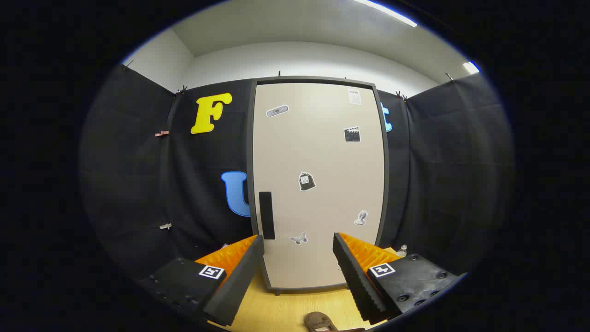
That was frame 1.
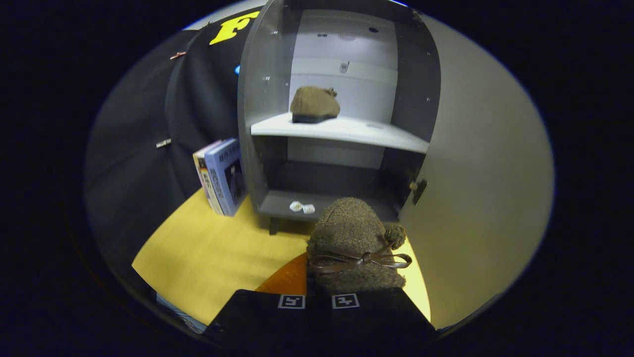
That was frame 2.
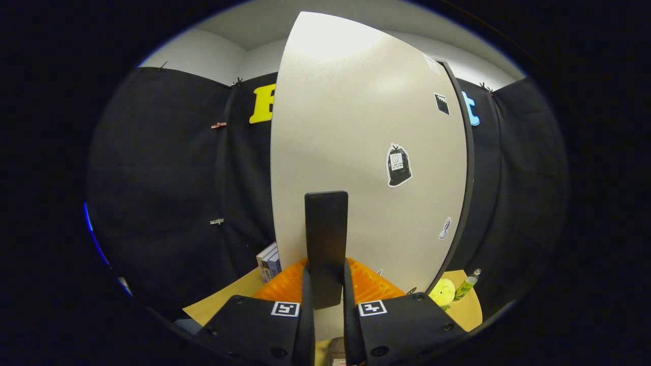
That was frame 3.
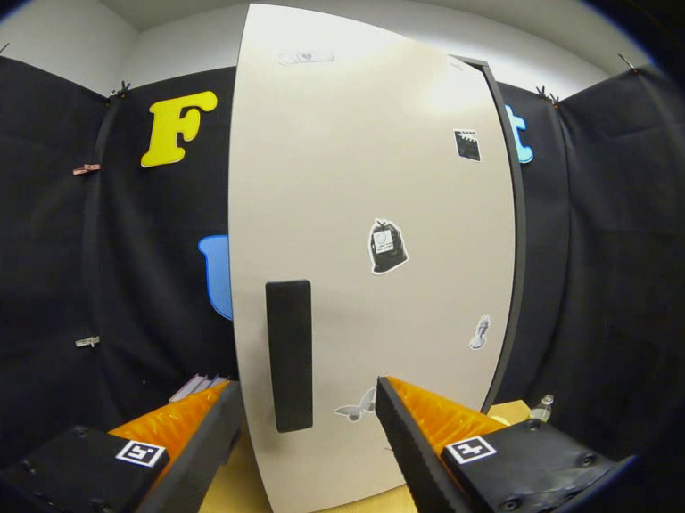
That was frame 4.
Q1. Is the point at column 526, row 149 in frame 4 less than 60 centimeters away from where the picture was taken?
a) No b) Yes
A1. a) No

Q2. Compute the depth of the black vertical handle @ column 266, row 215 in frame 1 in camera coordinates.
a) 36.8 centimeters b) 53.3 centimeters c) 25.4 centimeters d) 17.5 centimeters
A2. a) 36.8 centimeters

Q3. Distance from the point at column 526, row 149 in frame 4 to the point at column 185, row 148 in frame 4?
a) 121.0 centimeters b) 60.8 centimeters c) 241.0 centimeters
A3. a) 121.0 centimeters

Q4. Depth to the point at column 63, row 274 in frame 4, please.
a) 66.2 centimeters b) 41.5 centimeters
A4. a) 66.2 centimeters

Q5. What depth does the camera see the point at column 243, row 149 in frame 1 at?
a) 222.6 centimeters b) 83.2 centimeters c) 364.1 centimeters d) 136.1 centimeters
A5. b) 83.2 centimeters

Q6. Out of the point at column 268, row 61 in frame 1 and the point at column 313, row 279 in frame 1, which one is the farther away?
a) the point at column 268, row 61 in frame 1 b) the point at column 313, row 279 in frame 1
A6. a) the point at column 268, row 61 in frame 1

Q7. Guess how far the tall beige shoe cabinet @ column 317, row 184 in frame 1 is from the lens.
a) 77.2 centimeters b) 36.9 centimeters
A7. b) 36.9 centimeters

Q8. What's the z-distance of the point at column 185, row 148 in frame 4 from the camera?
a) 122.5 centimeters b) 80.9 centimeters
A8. b) 80.9 centimeters

